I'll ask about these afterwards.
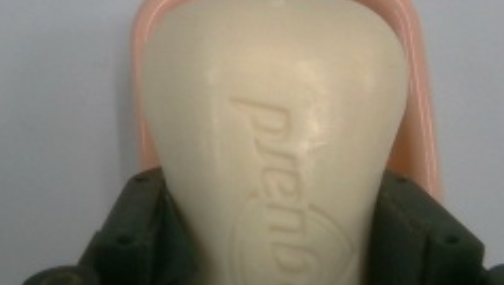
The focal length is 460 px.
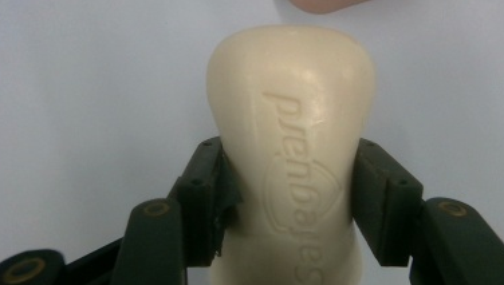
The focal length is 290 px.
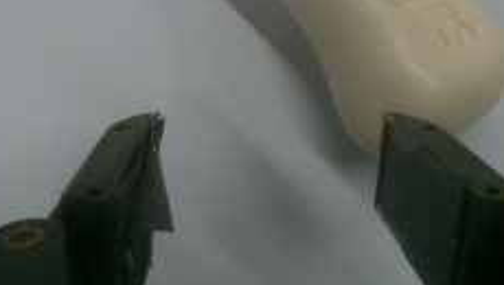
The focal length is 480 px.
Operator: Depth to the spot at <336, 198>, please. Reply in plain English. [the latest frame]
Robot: Roughly 147 millimeters.
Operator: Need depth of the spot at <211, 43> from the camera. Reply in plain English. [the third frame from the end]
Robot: About 74 millimeters.
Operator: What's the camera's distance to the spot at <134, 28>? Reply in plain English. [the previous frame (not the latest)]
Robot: It's about 158 millimeters away.
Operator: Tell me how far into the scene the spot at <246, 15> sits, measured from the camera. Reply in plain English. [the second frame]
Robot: Somewhere near 158 millimeters.
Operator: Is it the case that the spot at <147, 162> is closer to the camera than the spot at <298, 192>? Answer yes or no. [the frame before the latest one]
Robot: No
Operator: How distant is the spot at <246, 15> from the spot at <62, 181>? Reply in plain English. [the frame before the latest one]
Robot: Around 134 millimeters.
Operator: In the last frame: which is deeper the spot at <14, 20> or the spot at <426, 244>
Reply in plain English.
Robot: The spot at <14, 20> is deeper.
